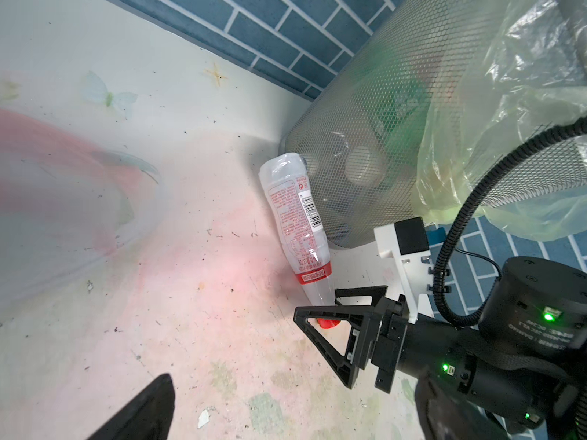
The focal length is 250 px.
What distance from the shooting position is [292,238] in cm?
28.6

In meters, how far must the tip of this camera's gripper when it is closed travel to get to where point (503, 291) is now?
0.163

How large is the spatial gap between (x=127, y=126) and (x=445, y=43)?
0.285 metres

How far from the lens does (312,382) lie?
0.286m

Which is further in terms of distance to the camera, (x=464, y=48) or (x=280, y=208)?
(x=280, y=208)

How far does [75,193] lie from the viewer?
0.667 ft

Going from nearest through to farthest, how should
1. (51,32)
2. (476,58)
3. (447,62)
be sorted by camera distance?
(476,58) → (447,62) → (51,32)

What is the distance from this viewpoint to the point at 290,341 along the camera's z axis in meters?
0.284

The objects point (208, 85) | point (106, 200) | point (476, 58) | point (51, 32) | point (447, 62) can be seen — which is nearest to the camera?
point (476, 58)

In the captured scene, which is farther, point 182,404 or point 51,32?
point 51,32

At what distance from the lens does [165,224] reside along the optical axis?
0.787 feet

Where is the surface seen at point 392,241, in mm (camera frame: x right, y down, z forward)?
(88, 19, 218)

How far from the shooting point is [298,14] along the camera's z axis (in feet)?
1.252

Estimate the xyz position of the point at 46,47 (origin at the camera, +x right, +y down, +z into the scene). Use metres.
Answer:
(-0.216, -0.141, 0.230)

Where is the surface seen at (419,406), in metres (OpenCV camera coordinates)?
(0.048, 0.066, 0.088)

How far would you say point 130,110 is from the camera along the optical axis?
0.258m

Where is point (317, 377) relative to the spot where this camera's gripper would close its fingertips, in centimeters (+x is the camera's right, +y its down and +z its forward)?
(3.1, 12.5, 20.3)

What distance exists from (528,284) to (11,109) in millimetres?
387

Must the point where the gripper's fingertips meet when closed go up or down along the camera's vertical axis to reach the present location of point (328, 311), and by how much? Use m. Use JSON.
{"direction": "down", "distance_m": 0.020}

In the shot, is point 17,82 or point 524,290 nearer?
point 524,290

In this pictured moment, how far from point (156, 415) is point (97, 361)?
14.1 centimetres

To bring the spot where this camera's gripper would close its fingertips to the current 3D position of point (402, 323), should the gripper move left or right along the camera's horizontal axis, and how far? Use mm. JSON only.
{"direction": "right", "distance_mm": 88}

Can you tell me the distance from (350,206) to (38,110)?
30.5 cm

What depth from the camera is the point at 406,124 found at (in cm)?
23.9

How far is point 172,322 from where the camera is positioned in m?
0.214

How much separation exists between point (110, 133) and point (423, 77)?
0.283 metres

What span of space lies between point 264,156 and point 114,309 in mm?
247
